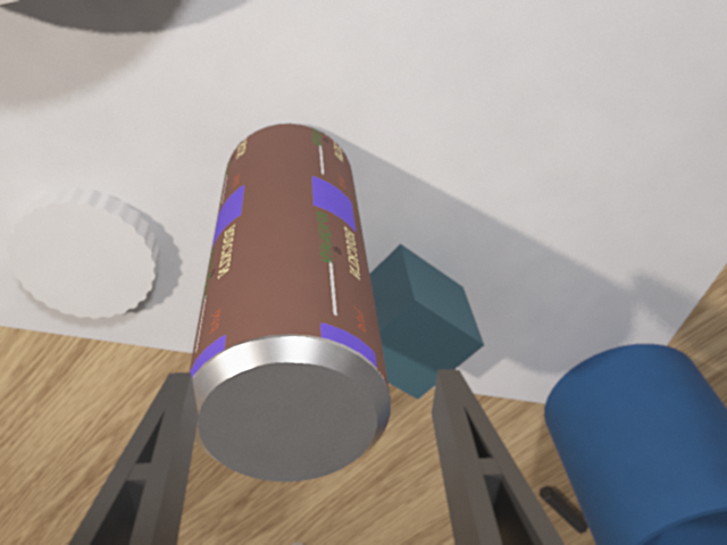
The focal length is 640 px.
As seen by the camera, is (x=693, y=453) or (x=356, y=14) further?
(x=693, y=453)

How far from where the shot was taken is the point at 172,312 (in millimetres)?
304

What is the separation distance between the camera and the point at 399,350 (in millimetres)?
275

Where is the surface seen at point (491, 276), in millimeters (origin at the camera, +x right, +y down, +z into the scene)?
(61, 2, 309)

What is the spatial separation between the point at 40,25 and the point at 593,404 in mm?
298

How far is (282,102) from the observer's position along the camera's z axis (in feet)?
0.82

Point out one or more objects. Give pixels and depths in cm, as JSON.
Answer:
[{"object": "can", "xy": [289, 315], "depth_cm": 15.4}, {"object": "mug", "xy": [663, 455], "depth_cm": 29.1}, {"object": "cap", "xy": [84, 253], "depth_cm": 26.6}, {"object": "cube", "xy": [420, 321], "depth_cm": 26.6}]

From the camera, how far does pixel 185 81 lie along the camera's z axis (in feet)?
0.79

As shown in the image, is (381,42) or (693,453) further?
(693,453)

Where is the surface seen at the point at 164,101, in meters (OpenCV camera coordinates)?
(-0.077, -0.066, 0.244)

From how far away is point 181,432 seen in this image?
0.10 m

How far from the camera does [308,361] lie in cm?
14.8

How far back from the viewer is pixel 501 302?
319mm

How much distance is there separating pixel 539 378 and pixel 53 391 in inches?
10.20

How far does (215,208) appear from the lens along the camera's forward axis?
273 millimetres

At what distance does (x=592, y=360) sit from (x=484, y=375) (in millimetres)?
57

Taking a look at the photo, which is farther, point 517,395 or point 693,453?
point 517,395

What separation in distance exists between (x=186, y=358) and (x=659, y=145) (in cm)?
24.0
